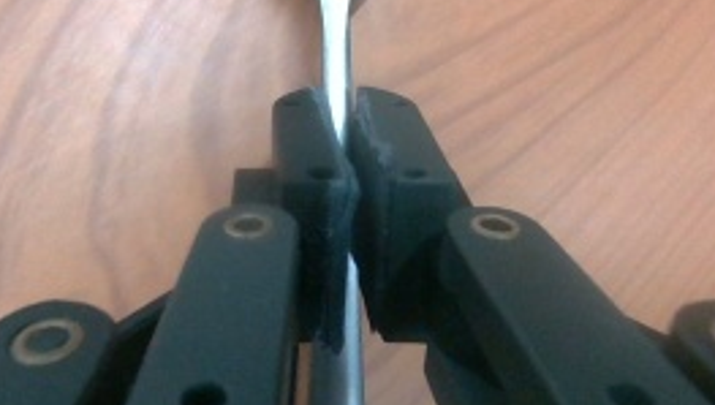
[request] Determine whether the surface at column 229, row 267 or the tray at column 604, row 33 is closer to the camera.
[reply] the surface at column 229, row 267
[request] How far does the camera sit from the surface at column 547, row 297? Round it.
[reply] About 7 cm.
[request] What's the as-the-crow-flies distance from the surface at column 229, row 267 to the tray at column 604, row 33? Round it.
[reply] Best guess: 11 cm.
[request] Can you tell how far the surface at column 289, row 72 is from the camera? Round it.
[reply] Close to 12 cm.
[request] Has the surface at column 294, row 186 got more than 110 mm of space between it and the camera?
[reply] No
